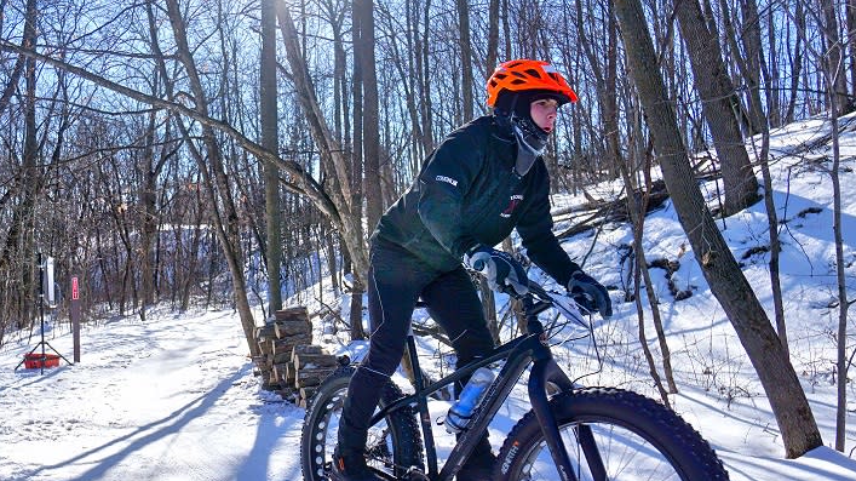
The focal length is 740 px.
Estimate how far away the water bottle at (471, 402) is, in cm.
282.6
